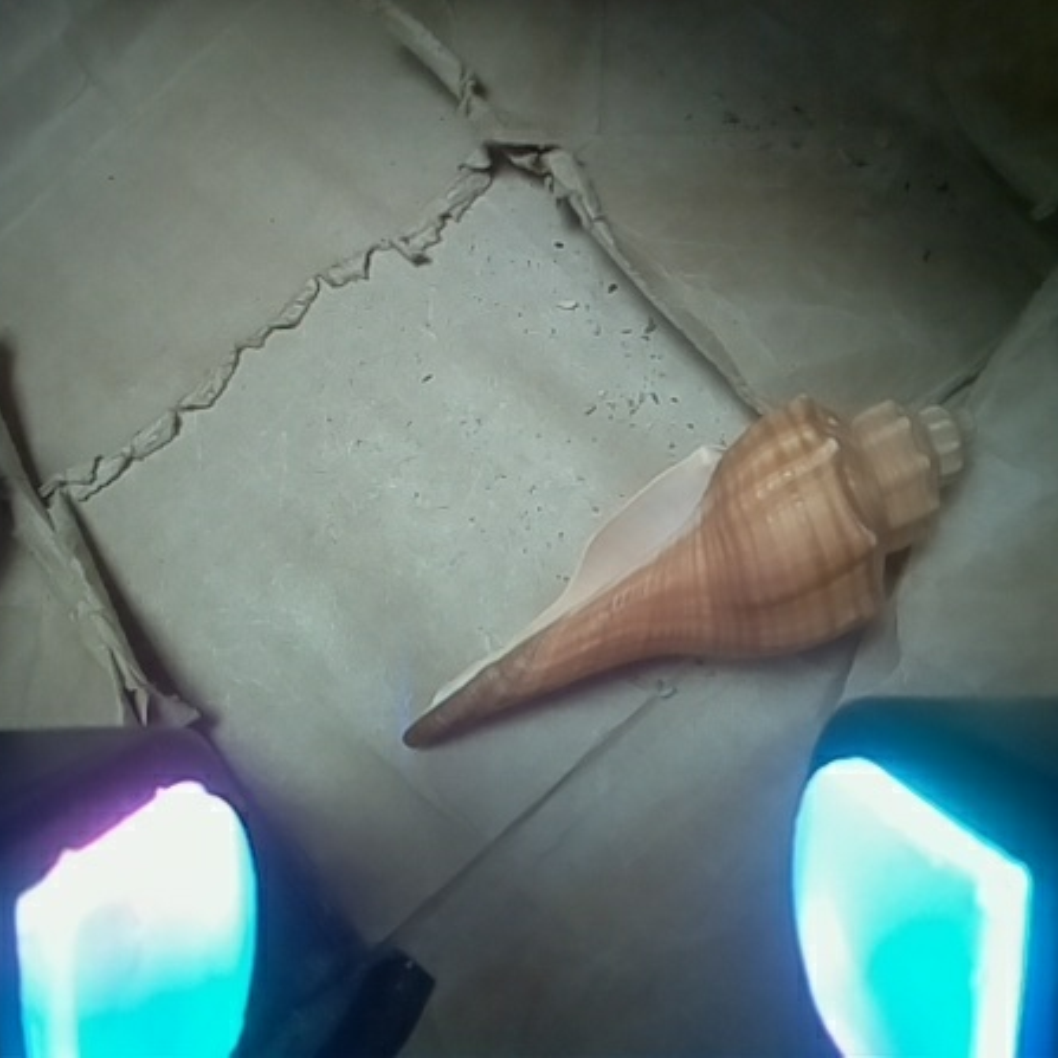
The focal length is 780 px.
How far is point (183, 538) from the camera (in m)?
0.137
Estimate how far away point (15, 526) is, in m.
0.140
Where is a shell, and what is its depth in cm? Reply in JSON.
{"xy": [772, 566], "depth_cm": 9.5}
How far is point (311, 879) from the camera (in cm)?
11.8
